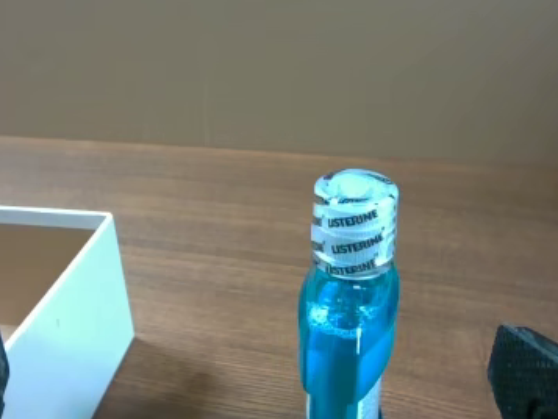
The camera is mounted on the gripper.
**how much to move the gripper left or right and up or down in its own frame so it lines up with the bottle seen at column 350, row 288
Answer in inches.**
The in-plane displacement from the gripper axis to the bottle seen at column 350, row 288 amounts to 1.3 in right and 1.9 in down.

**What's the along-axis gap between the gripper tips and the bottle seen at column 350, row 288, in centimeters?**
Measured along the approach axis, the fingertips are short of the bottle seen at column 350, row 288 by 7.8 cm.

